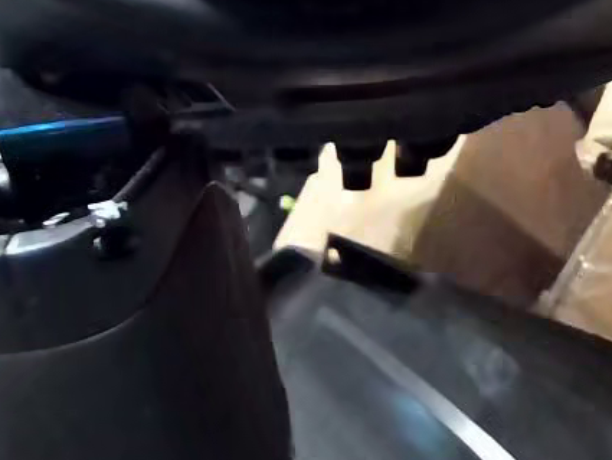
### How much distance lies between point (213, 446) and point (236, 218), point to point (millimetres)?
approx. 36 mm

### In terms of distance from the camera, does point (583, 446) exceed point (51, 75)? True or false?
true

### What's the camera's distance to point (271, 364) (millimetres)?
approx. 81 mm

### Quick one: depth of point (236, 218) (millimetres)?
approx. 74 mm

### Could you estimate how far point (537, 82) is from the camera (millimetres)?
approx. 63 mm

